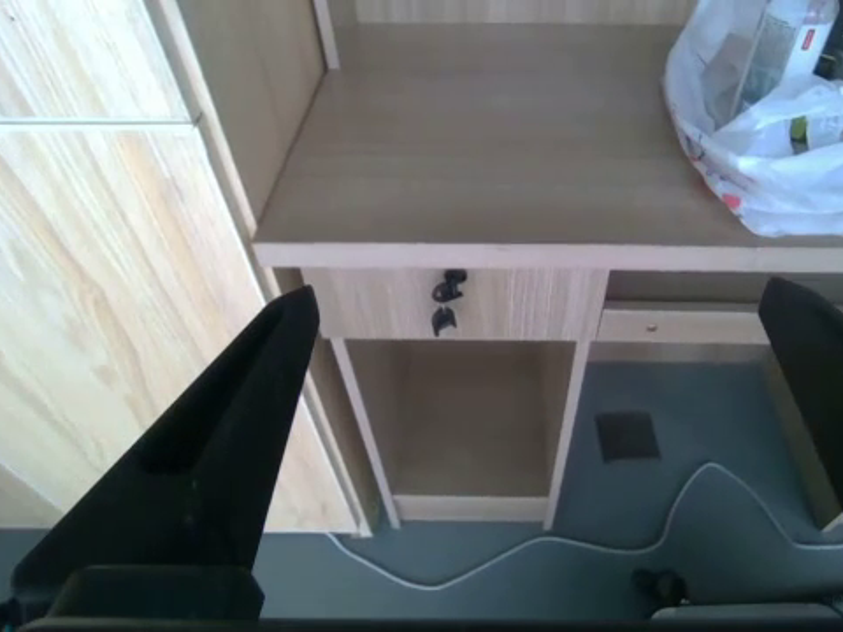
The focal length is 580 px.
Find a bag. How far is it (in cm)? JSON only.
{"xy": [821, 192], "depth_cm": 47.8}
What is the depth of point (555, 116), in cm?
63.9
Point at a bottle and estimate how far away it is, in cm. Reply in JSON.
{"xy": [789, 60], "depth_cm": 48.1}
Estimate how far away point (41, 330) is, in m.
0.582
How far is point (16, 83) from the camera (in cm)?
39.7
